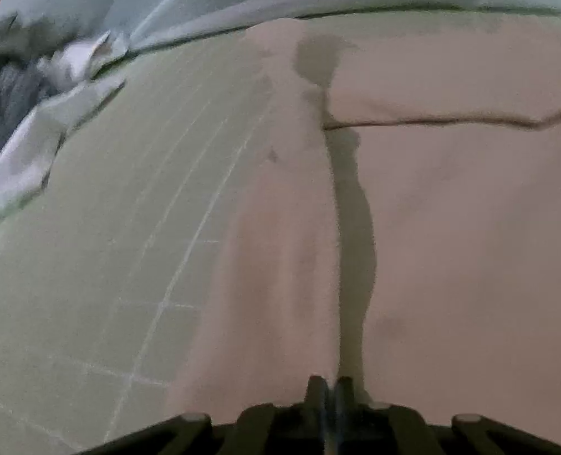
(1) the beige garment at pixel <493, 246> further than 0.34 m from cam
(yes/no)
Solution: No
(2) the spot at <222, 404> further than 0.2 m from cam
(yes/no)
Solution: No
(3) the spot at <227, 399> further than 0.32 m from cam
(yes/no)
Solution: No
